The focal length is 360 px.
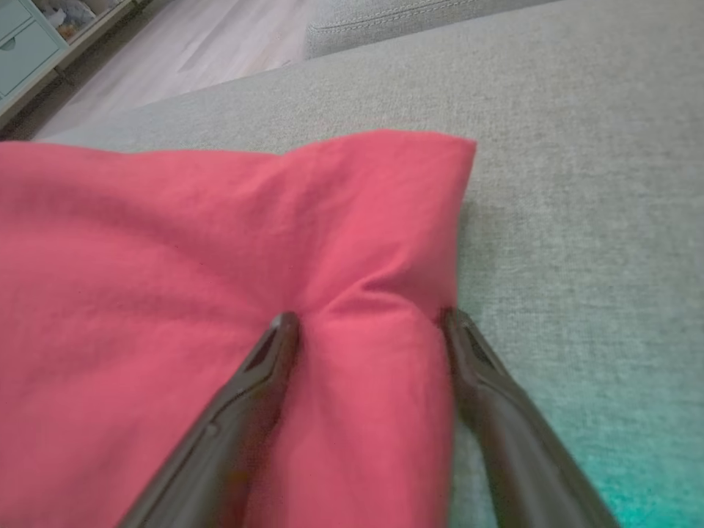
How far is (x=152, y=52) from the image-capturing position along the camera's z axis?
184.1 cm

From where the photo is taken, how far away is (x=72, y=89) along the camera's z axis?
1994mm

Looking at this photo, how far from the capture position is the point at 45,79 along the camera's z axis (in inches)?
68.67

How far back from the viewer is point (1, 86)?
1.563 m

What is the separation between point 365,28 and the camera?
15.26 inches

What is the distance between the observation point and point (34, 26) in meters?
1.672

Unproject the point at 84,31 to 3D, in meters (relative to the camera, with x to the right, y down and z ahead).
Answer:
(-1.390, -1.212, 1.949)

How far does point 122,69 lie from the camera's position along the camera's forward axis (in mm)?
1863

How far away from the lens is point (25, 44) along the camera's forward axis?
5.382 ft
